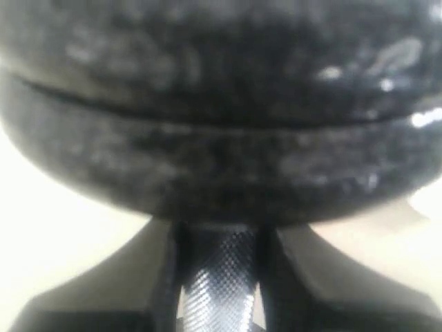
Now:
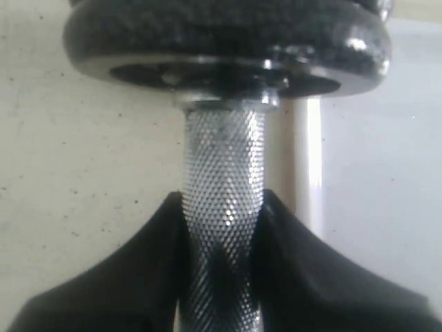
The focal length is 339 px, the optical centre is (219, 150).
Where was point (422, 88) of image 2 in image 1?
out of view
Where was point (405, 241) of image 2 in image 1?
out of view
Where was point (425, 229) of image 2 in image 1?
out of view
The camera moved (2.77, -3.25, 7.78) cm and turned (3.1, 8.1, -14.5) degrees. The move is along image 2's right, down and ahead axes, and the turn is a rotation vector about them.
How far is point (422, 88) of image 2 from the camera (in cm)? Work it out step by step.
In image 1: out of view, so can't triangulate
Depth ≈ 20.0 cm
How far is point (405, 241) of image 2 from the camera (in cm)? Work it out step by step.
In image 1: out of view, so can't triangulate
Depth ≈ 18.8 cm
